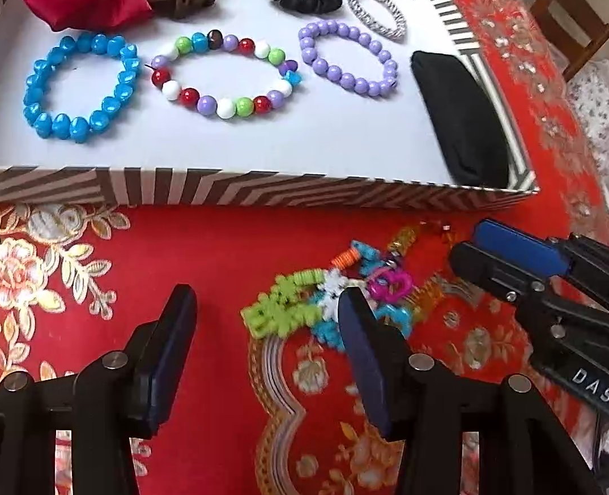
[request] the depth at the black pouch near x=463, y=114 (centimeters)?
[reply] 19.7
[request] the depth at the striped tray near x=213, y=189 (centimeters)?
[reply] 12.1
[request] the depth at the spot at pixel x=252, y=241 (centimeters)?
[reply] 15.0
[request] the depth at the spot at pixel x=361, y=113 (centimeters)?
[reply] 19.2
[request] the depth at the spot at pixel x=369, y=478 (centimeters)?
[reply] 14.7
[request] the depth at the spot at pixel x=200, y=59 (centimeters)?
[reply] 15.8
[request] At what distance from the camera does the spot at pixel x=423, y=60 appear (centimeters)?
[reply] 21.0
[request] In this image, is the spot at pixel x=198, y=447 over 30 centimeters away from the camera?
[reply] No.
